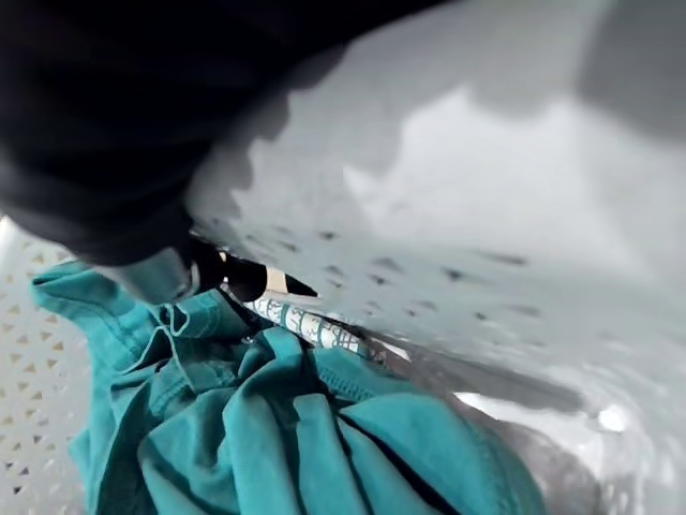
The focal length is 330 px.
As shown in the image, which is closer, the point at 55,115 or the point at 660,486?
the point at 55,115

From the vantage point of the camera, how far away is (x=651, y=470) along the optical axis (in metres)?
0.11

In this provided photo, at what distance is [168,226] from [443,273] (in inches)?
2.38

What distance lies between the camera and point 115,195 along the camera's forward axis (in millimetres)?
59

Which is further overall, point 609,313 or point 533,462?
point 533,462

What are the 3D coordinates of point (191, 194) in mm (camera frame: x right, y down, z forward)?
(-31, -18, 72)

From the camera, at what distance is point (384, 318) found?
0.353 feet

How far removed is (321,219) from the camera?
59mm

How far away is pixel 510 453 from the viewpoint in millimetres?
110

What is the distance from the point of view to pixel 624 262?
40 millimetres

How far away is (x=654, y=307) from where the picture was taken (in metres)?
0.04

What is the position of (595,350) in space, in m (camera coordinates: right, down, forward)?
(0.053, 0.015, 0.068)

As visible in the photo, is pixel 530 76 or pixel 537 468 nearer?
pixel 530 76

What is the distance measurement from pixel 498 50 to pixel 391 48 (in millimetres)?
13

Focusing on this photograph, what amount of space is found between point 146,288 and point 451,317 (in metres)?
0.08

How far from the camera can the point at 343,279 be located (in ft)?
0.28

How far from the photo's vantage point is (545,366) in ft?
0.31

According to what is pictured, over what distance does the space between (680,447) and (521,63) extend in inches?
5.09

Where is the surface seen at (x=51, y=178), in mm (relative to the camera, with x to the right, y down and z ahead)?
(-44, -15, 53)

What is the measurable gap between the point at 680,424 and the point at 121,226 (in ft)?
0.47

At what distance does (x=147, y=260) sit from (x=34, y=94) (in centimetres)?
4.4
